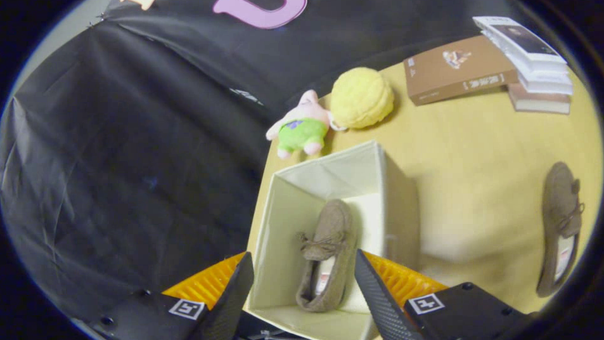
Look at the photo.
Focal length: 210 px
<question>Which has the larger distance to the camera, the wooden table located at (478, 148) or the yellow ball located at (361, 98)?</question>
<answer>I'd go with the yellow ball.</answer>
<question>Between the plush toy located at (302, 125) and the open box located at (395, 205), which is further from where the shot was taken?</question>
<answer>The plush toy sits farther back.</answer>
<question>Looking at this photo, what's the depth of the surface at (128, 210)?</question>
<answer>Approximately 21.6 inches.</answer>
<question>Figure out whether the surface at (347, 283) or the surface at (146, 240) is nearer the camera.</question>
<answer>The surface at (347, 283) sits closer.</answer>
